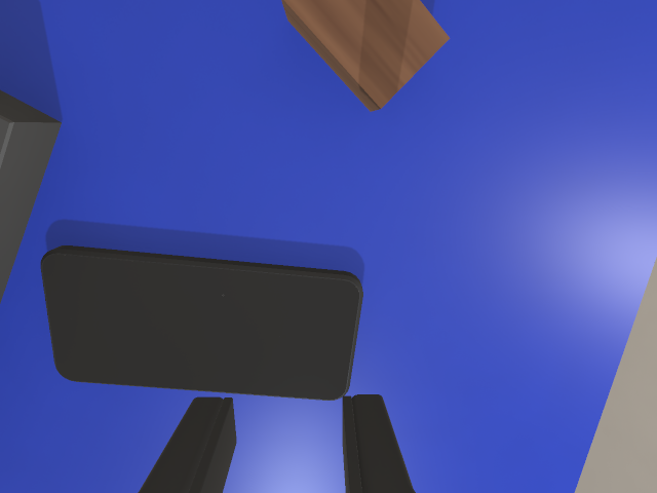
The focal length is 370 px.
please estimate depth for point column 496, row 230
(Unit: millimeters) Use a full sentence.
Point column 496, row 230 lies at roughly 168 mm from the camera.
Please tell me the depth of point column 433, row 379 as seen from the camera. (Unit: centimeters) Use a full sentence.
Point column 433, row 379 sits 19.2 cm from the camera.
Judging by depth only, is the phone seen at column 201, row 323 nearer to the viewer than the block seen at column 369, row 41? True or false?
false
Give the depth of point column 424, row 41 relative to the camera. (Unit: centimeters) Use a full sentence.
Looking through the camera, point column 424, row 41 is about 11.8 cm away.
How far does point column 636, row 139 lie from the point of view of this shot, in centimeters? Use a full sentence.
Point column 636, row 139 is at a depth of 15.6 cm.
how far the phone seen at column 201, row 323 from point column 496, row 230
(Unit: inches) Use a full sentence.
From the phone seen at column 201, row 323 to point column 496, row 230 it is 5.6 in.
